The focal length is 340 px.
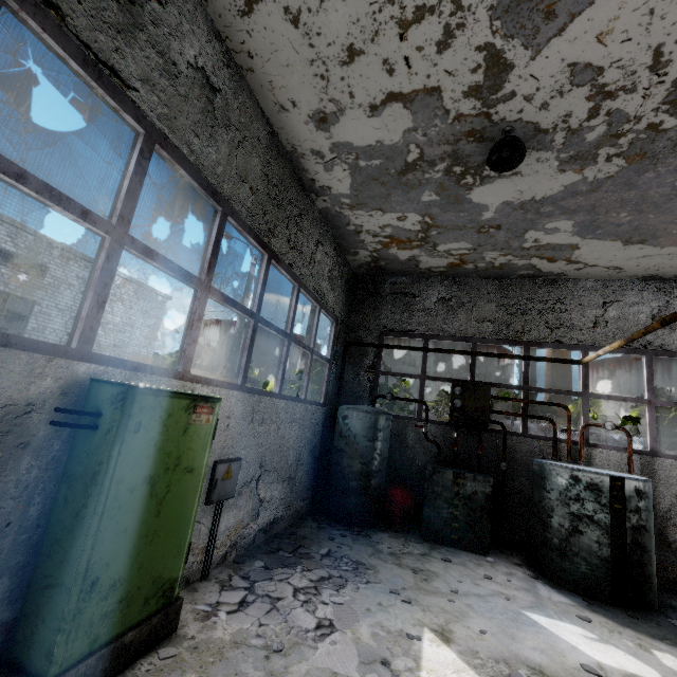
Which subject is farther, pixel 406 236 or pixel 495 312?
pixel 495 312

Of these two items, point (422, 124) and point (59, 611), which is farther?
point (422, 124)

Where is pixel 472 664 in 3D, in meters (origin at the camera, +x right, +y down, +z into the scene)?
(1.50, 3.66, 3.79)

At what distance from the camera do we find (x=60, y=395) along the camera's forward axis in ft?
9.23

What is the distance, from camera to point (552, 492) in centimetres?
674

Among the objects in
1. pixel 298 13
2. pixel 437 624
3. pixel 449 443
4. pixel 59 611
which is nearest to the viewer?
pixel 59 611

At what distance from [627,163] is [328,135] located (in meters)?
4.71

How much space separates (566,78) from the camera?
418 cm

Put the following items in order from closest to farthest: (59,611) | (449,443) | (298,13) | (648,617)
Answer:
(59,611), (298,13), (648,617), (449,443)

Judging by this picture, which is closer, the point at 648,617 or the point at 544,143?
the point at 544,143

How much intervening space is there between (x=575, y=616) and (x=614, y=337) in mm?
6251

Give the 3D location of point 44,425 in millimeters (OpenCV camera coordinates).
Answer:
(-2358, 701, 2719)

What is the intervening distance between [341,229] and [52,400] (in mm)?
6879

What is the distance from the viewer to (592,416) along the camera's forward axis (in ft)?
122

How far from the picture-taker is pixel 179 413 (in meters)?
3.46

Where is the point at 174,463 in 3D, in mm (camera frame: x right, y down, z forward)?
(-1670, 1273, 3438)

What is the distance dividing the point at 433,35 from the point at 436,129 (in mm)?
1336

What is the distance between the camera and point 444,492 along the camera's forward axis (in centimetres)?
777

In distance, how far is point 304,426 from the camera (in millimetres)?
7797

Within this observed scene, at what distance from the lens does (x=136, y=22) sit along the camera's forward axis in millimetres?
3205

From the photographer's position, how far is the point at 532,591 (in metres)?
5.89

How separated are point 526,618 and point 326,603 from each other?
3.00 metres

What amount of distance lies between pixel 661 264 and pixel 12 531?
1168cm
